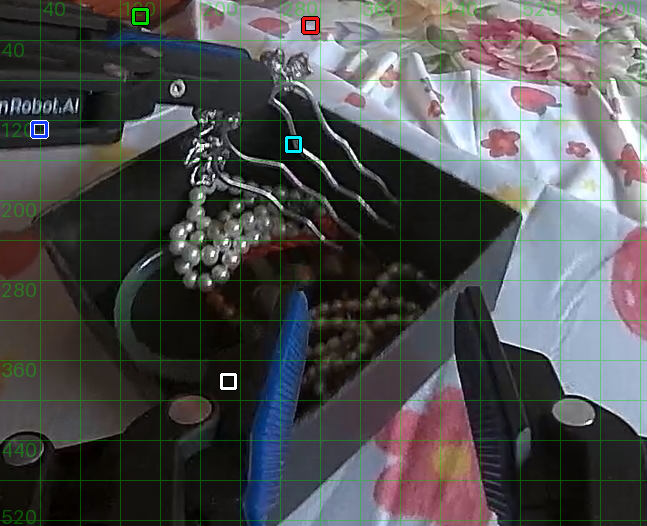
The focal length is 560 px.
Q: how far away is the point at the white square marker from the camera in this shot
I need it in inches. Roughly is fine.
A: 4 inches
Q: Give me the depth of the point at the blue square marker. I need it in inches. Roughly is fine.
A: 4 inches
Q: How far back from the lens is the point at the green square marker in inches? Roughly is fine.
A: 40 inches
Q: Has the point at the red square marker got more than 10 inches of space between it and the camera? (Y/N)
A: Y
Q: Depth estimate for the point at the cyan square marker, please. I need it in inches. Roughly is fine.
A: 9 inches
